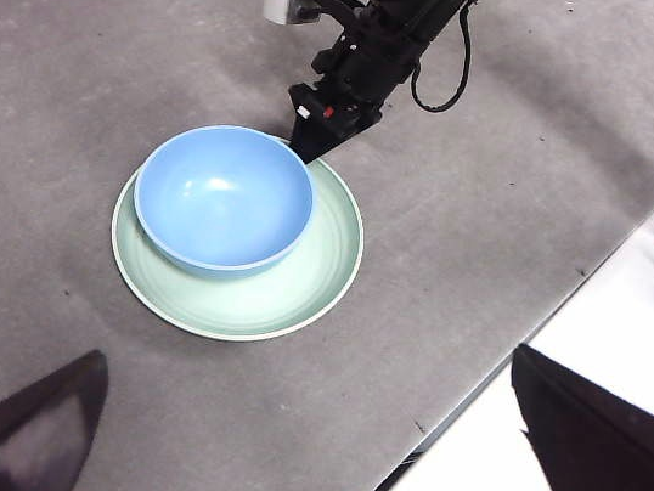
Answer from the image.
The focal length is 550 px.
Next, the distance between the spot at (x=573, y=119) and the bowl at pixel (x=224, y=197).
[A] 54.0 inches
[B] 8.4 inches
[C] 29.1 inches
[D] 15.7 inches
[D] 15.7 inches
What's the length of the vector from the spot at (x=547, y=385) to the spot at (x=481, y=165)?
[A] 40.9 inches
[B] 12.7 inches
[C] 18.7 inches
[D] 27.7 inches
[C] 18.7 inches
distance the spot at (x=402, y=208) and the spot at (x=395, y=179)
[A] 0.5 inches
[B] 0.8 inches
[C] 1.3 inches
[D] 0.3 inches
[C] 1.3 inches
Which lies at the greater depth: the bowl at pixel (x=224, y=197) or the spot at (x=573, y=119)?
[A] the spot at (x=573, y=119)
[B] the bowl at pixel (x=224, y=197)
[A] the spot at (x=573, y=119)
For this image, determine the depth of the spot at (x=402, y=208).
[A] 20.1 inches
[B] 9.6 inches
[A] 20.1 inches
